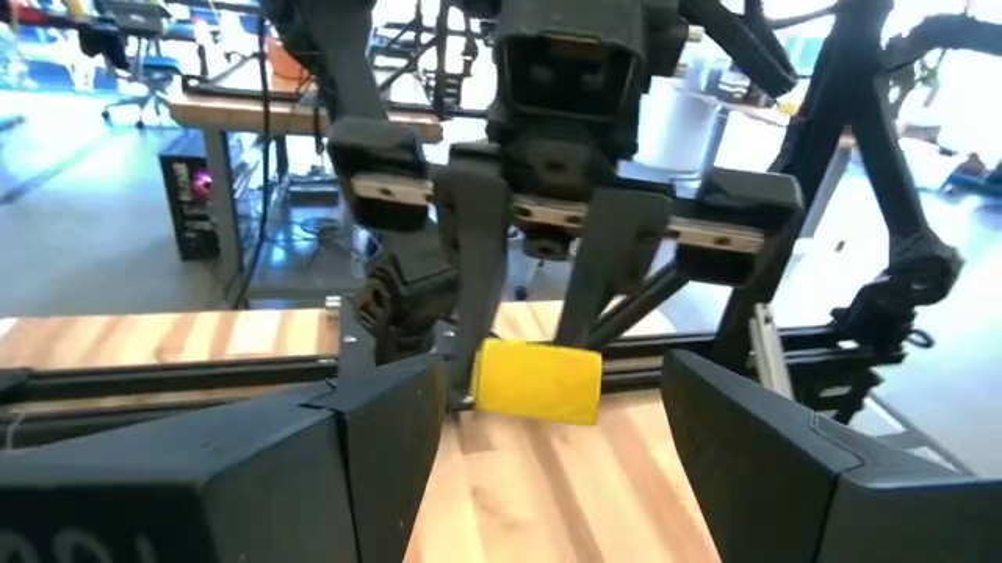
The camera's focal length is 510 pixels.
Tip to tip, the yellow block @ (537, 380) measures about 3 cm.
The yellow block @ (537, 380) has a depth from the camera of 11 cm.
